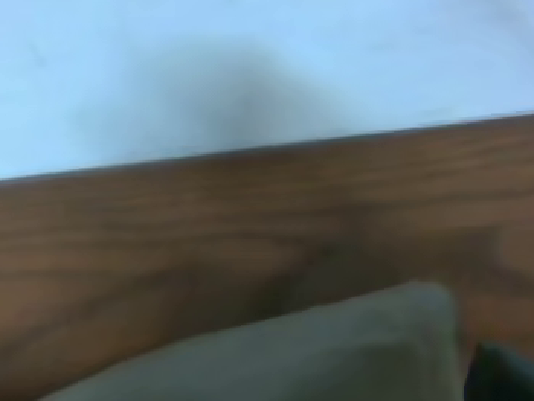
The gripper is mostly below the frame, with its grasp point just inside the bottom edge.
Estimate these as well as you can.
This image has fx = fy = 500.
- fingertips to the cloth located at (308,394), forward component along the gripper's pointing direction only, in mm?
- Estimated 70 mm.
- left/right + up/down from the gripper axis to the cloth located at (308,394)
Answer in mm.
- Move 34 mm to the right and 72 mm down.
